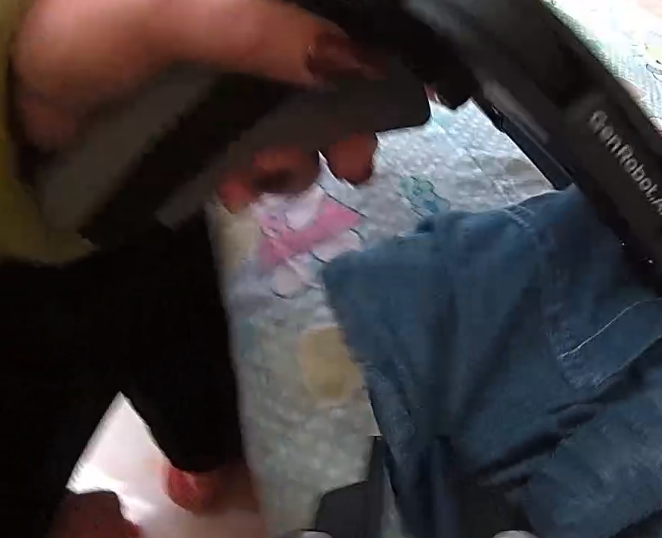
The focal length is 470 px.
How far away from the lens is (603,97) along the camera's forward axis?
80 millimetres

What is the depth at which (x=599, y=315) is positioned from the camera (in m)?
0.120

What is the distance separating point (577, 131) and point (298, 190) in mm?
85

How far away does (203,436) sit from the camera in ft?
1.388

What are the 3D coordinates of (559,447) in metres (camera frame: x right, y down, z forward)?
(0.060, 0.047, 0.107)

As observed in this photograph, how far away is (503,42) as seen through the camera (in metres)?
0.077

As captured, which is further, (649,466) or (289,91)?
(289,91)

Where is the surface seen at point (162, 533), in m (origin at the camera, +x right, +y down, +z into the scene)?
(-0.236, 0.331, 0.516)

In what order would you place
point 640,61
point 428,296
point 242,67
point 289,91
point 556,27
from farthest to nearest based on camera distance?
point 640,61, point 428,296, point 289,91, point 242,67, point 556,27

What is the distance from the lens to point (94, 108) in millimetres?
111

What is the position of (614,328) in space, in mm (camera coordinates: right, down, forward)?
(81, 15, 116)

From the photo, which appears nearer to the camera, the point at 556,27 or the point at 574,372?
the point at 556,27

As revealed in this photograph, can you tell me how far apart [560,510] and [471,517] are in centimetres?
3.5

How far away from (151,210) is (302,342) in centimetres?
7.1

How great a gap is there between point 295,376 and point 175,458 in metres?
0.356

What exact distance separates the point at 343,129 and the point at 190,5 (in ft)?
0.185

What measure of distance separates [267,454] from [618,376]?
118 mm

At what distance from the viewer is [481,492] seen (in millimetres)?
88

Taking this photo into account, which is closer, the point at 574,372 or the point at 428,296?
the point at 574,372

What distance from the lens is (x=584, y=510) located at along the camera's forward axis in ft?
0.301

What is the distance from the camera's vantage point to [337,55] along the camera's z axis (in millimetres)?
92

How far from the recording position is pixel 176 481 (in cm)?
52.6

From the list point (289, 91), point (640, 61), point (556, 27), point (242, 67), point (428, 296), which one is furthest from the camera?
point (640, 61)
